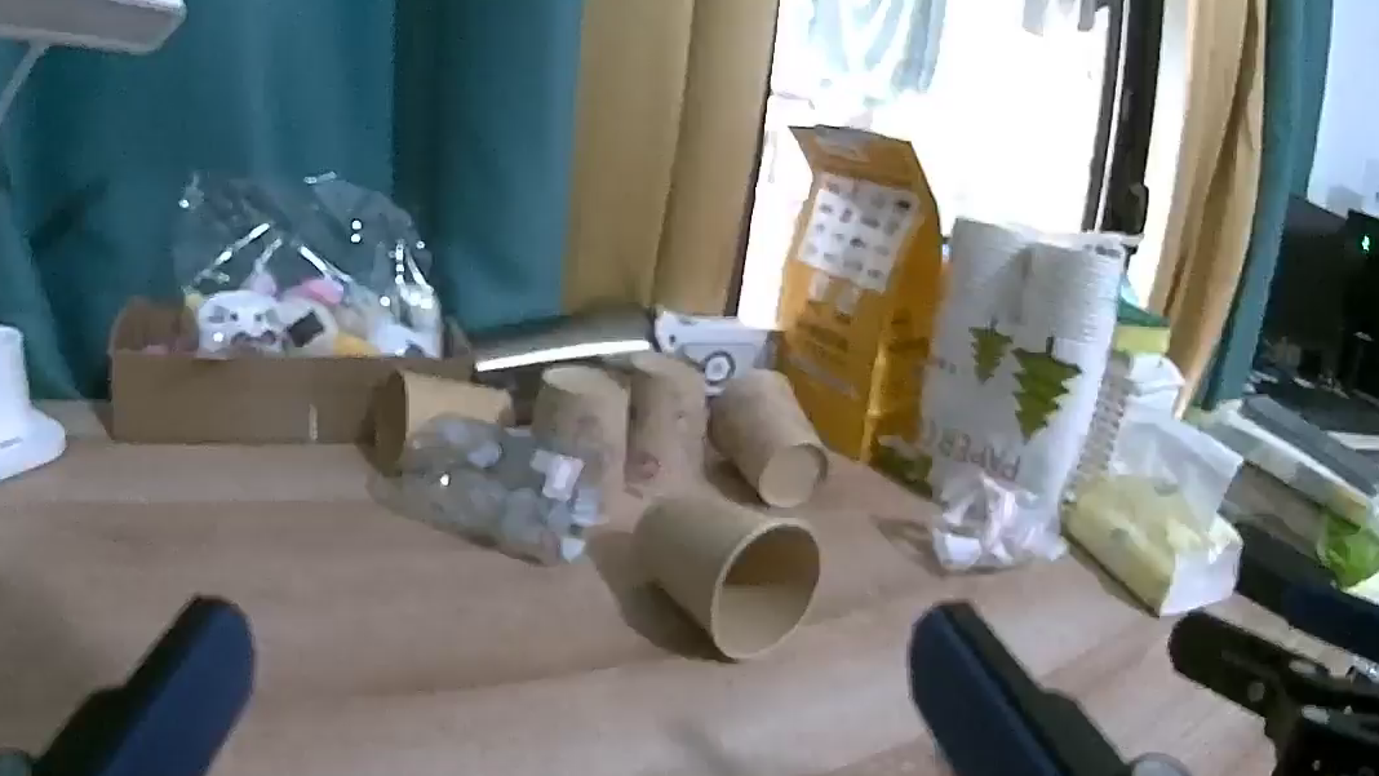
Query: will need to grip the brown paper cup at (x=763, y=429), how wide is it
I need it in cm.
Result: 6 cm
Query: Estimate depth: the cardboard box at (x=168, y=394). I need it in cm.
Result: 49 cm
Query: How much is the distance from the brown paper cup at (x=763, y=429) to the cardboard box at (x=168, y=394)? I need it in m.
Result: 0.41 m
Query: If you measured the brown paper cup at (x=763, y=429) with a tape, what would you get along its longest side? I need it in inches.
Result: 4 in
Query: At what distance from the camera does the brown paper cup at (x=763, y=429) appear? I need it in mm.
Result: 532 mm
